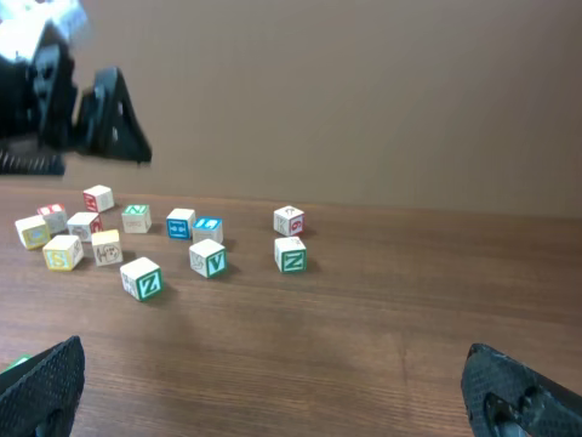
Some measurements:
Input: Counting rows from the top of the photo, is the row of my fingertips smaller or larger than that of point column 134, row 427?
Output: smaller
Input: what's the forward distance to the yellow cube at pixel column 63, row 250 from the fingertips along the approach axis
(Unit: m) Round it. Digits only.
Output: 0.32
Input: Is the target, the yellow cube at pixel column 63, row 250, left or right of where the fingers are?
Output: left
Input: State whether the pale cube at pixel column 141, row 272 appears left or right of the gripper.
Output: left
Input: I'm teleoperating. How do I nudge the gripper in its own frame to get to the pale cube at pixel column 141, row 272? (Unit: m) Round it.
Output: left 0.14, down 0.15, forward 0.27
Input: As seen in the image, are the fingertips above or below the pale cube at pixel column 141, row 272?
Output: below
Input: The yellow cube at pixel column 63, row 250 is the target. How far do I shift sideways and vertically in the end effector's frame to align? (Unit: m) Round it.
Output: left 0.24, down 0.15
